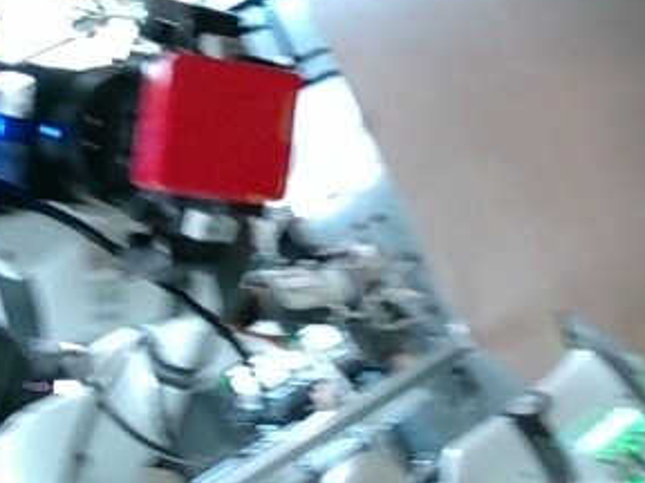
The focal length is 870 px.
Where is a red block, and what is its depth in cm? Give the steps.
Pixel: (213, 119)
Endpoints: (137, 118), (290, 139)
Size in pixels = sqrt((290 - 137)**2 + (139 - 118)**2) = 154 px
True size ~ 4.9 cm
Depth = focal length * true size / size in pixels = 870 * 4.9 / 154 = 27.7 cm
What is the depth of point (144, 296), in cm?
49.2
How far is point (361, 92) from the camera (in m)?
1.55
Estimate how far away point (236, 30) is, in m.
0.41
